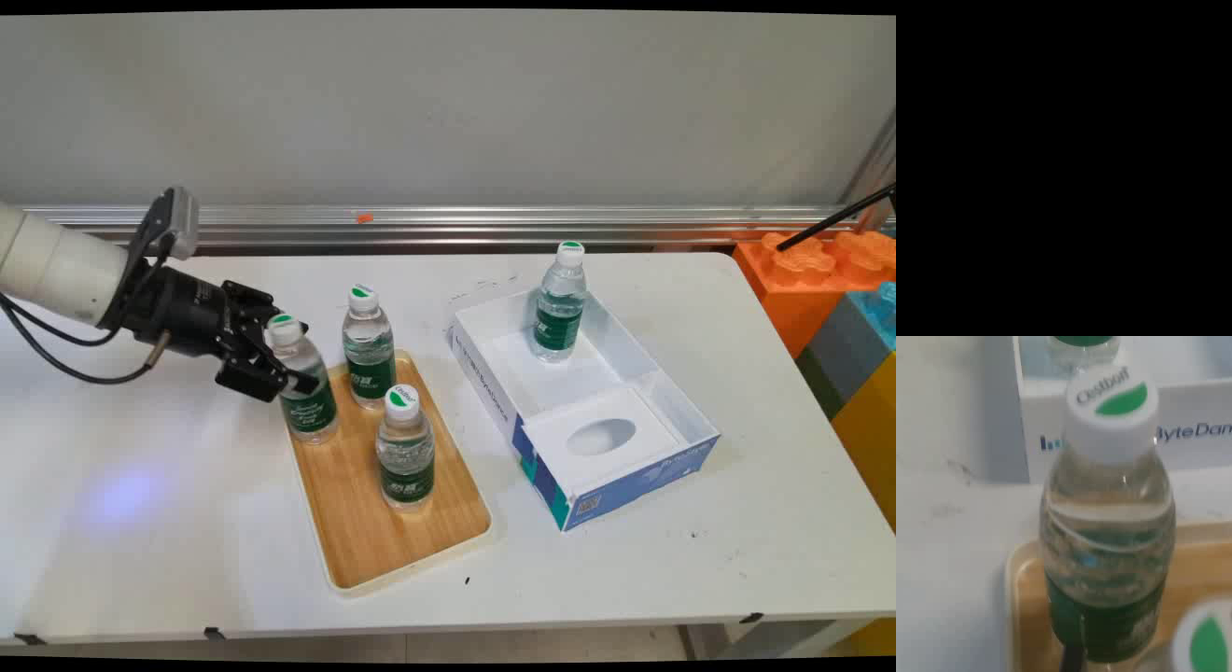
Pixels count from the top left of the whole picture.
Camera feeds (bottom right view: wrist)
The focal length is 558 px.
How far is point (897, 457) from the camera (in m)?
0.41
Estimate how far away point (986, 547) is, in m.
0.38
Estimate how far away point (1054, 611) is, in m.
0.28
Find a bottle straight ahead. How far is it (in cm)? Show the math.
Location: (1105, 529)
Edges: (1040, 507), (1174, 507)
Size in pixels = 1174 - 1040 = 134 px
Actual size ≈ 5.4 cm
Distance = focal length * actual size / size in pixels = 558 * 5.4 / 134 = 22.5 cm
